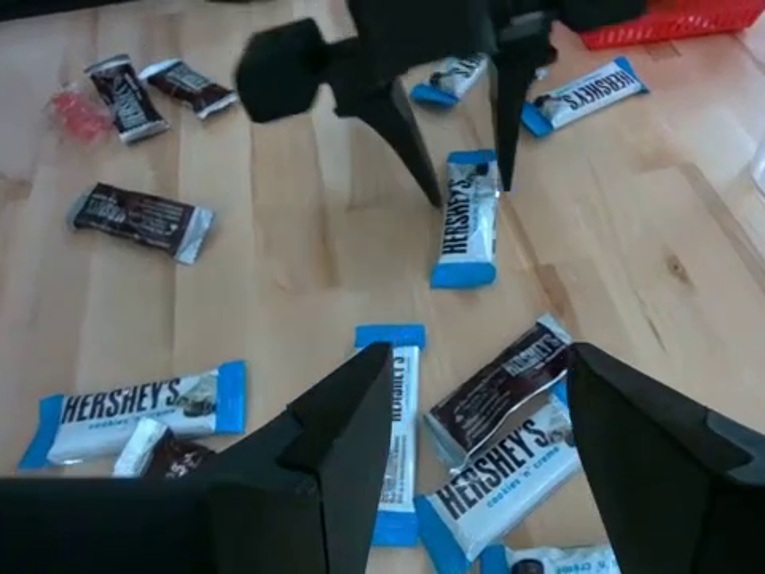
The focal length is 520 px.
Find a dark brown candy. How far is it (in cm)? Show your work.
Pixel: (164, 224)
Edges: (134, 239), (148, 195)
Size in pixels = √((148 − 134)² + (239 − 195)²) = 46 px
Physical size ≈ 2.7 cm
Distance from the camera = focal length × physical size / size in pixels = 520 × 2.7 / 46 = 30.5 cm
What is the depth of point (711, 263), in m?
0.27
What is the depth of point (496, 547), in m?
0.20
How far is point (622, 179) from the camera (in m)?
0.30
